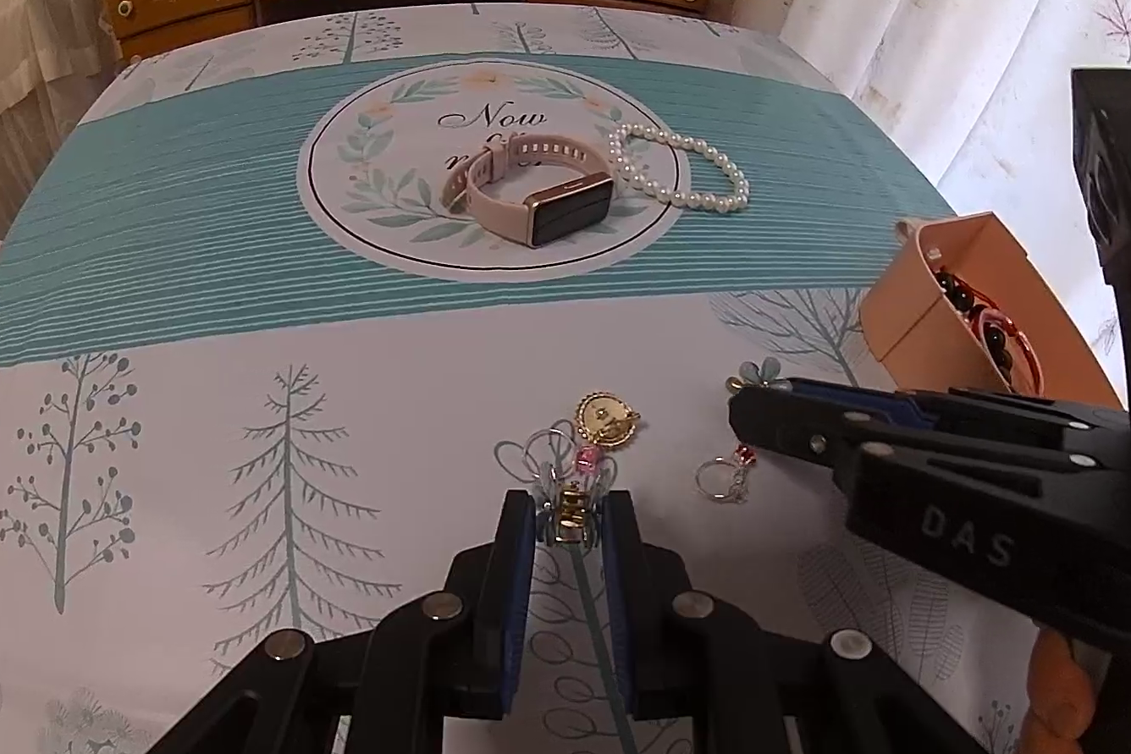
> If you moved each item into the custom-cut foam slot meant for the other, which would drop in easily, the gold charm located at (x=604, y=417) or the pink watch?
The gold charm.
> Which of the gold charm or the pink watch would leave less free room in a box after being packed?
The pink watch.
